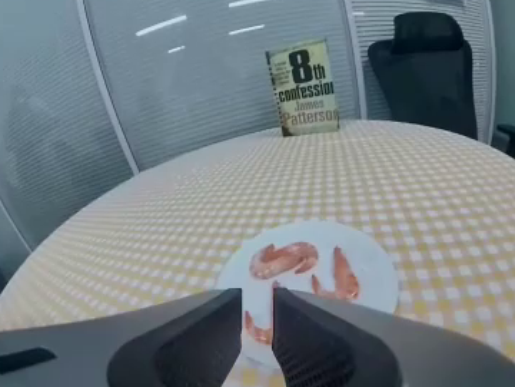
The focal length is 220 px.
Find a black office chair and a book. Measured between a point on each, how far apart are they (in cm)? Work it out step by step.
Black office chair: pixel (422, 65), depth ≈ 72.5 cm
Book: pixel (302, 88), depth ≈ 56.3 cm
Difference across the image ≈ 63.4 cm
Depth difference = 72.5 − 56.3 = 16.2 cm
Distance = √(difference across the image² + depth difference²) = √(63.4² + 16.2²) = 65.4 cm
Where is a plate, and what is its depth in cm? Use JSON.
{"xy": [374, 280], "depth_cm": 15.4}
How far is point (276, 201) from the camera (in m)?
0.32
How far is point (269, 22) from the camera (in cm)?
75.4
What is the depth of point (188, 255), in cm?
25.3
